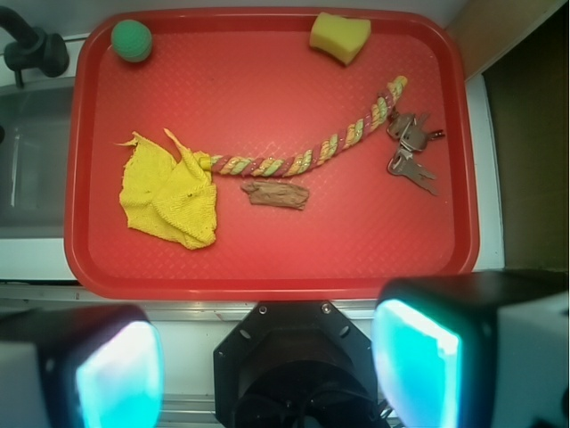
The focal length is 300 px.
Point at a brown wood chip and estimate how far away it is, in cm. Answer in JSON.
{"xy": [277, 193], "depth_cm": 28.6}
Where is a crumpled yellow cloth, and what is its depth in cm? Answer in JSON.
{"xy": [170, 197], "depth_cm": 28.3}
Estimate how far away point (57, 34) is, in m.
0.288
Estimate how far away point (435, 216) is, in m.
0.295
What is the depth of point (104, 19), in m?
0.296
